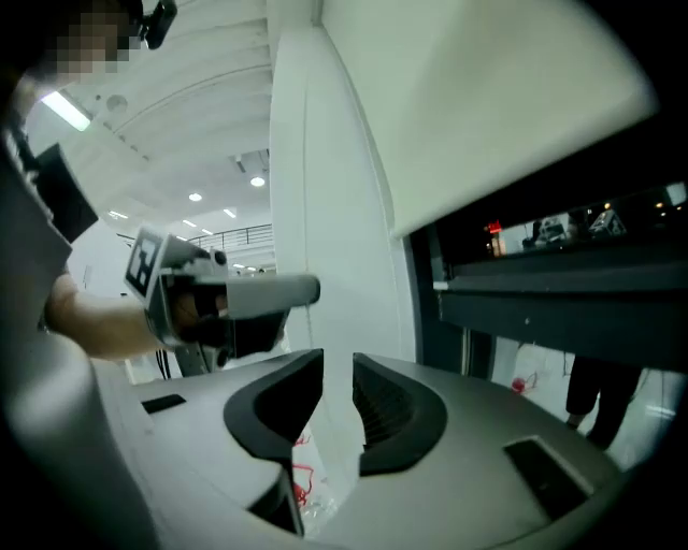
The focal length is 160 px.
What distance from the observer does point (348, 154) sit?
0.978 ft

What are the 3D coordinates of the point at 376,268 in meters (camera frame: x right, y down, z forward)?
(0.071, -0.012, 0.301)

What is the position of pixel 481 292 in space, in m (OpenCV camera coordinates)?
(0.204, 0.026, 0.188)

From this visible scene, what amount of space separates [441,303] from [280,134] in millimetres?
487

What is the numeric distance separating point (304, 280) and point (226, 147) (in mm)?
2080

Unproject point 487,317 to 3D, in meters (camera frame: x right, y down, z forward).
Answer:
(0.212, 0.062, 0.180)

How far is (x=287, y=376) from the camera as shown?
6.7cm

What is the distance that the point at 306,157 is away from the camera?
28.7 centimetres

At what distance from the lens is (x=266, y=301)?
0.119m

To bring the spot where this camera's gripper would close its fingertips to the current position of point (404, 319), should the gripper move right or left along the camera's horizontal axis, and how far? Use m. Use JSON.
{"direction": "right", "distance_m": 0.133}

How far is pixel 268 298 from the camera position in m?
0.120

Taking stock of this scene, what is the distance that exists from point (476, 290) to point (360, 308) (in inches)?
7.59

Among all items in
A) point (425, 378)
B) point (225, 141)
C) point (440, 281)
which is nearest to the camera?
point (425, 378)

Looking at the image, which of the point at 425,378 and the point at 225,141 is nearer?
the point at 425,378

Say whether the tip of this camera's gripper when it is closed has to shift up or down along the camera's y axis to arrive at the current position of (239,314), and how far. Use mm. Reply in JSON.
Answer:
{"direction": "up", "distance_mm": 22}

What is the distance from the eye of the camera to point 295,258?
0.922 ft

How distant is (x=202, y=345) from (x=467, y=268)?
1.156 feet

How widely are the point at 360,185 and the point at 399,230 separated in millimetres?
124

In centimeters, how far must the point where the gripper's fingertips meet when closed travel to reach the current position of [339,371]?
21.9

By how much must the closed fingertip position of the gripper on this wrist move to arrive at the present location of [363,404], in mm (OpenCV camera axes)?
(22, 27, -23)

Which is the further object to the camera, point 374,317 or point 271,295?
point 374,317

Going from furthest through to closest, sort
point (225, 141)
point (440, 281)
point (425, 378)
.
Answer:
point (225, 141) → point (440, 281) → point (425, 378)

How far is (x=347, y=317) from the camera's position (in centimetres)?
29.1

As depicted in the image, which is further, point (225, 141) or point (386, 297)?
point (225, 141)

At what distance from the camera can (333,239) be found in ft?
0.957

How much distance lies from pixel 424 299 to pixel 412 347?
3.97 inches

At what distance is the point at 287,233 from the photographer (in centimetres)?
28.0
